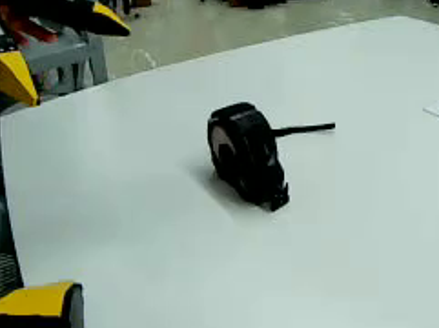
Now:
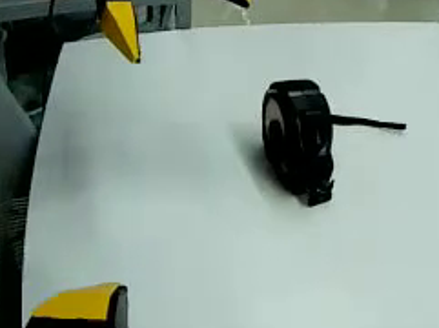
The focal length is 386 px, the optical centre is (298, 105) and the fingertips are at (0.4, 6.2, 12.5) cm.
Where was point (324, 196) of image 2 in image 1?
[283, 200]
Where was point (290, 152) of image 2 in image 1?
[244, 168]
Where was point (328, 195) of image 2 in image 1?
[286, 198]
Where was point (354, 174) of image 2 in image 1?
[302, 176]
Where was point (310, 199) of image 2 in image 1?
[272, 205]
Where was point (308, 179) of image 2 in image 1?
[265, 188]
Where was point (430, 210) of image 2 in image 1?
[378, 191]
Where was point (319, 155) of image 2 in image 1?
[269, 165]
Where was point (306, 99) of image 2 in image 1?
[248, 119]
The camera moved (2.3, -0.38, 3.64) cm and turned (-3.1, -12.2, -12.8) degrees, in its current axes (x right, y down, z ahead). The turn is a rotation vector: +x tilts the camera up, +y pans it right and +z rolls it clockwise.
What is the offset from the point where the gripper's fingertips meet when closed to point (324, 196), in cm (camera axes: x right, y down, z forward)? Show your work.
Same point in image 1: (283, 200)
Lens distortion: small
Without the rotation = (283, 200) rotated by (3.1, 12.2, 12.8) degrees = (346, 182)
Disparity in x = 346 - 324 = 22 px
Pixels from centre = 346 - 298 = 48 px
Depth = (focal length · move right - pixels from centre · move ahead) / disparity = (386 · 2.3 - 48 · 3.64) / 22 = (887.8 - 174.72) / 22 = 713.08 / 22 = 32.4 cm
Right of the camera ≈ 2.2 cm
Down from the camera ≈ 7.9 cm
Offset = (right, down, depth) - fingertips = (2.2, 7.9, 32.4) - (0.4, 6.2, 12.5) = (1.8, 1.7, 19.9) cm
Would closing now pinch that exact spot? no
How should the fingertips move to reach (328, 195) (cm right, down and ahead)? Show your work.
Same point in image 1: (286, 198)
Lens distortion: too large to triangulate
Depth ≈ 33.6 cm
Right of the camera ≈ 2.7 cm
Down from the camera ≈ 8.1 cm
Offset = (right, down, depth) - fingertips = (2.7, 8.1, 33.6) - (0.4, 6.2, 12.5) = (2.3, 1.9, 21.1) cm
Would closing now pinch that exact spot? no
